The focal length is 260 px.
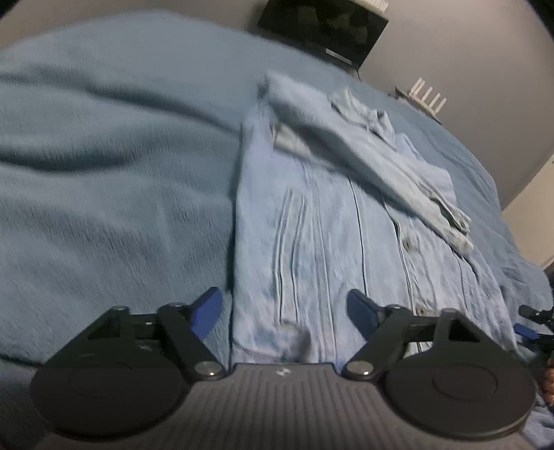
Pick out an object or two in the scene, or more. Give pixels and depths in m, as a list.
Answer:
- blue blanket (114, 155): 0.189 m
- dark screen (325, 31): 1.384 m
- white router (420, 102): 1.617 m
- light blue denim jacket (329, 221): 0.264 m

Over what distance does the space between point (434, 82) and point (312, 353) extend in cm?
216.1

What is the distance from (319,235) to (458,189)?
0.70 m

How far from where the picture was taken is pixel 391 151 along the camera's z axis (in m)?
0.49

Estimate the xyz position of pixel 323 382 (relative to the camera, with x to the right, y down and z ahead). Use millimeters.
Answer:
(11, 37, 56)

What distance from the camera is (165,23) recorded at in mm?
560

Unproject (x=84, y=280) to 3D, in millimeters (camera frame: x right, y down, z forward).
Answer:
(-133, 32, 136)

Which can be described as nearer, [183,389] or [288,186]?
[183,389]

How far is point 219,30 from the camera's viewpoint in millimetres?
669

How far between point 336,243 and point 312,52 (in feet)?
5.96

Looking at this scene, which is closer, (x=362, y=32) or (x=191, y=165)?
(x=191, y=165)

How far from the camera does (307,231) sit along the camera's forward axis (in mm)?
240

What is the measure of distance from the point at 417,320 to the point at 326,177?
0.25 meters

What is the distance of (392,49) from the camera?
1.43 m

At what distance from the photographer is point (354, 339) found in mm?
194

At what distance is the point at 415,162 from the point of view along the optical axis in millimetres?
538

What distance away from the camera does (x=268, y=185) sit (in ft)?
0.82
